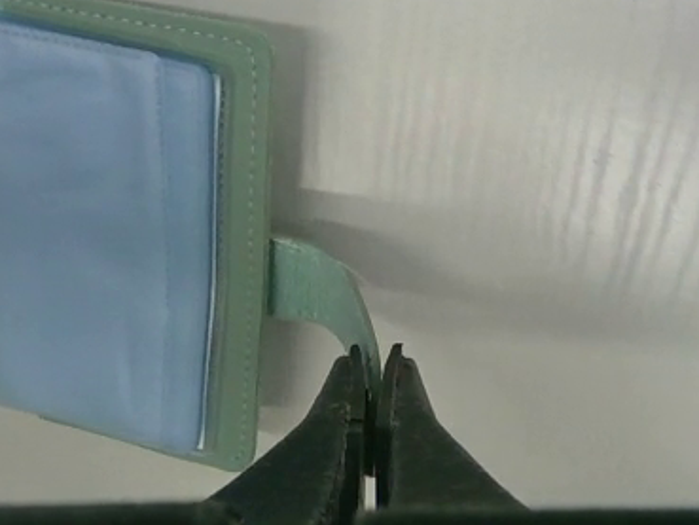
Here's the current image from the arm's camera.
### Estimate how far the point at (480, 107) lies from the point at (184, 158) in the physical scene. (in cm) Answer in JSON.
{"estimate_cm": 6.3}

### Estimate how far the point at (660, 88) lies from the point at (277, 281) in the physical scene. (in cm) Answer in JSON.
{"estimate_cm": 9.4}

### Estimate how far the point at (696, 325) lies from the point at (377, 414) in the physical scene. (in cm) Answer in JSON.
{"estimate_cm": 10.2}

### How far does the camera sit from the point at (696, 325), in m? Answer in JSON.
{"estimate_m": 0.175}

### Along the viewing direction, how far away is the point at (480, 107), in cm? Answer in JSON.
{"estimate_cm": 16.0}

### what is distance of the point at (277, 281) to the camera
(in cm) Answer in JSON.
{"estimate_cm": 17.1}

